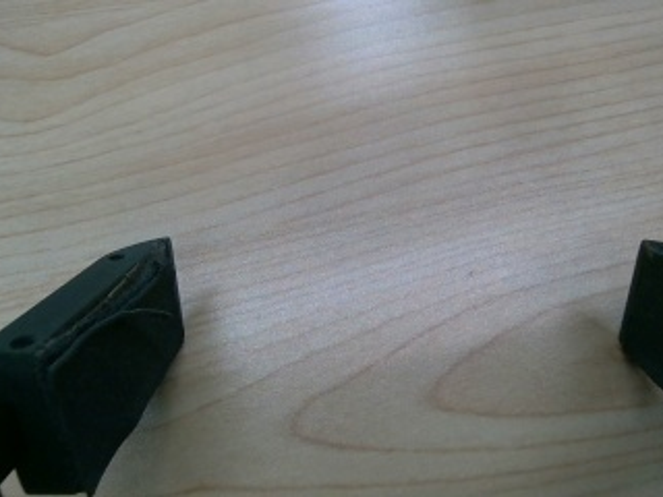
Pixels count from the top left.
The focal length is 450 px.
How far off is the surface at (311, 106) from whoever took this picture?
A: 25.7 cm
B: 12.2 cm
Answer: B
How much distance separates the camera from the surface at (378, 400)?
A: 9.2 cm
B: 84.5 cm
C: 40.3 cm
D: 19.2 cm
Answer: A
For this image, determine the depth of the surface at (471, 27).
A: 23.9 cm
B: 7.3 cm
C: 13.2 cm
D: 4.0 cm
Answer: C
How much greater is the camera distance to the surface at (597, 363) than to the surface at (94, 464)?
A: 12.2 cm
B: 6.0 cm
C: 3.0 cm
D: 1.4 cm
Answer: C
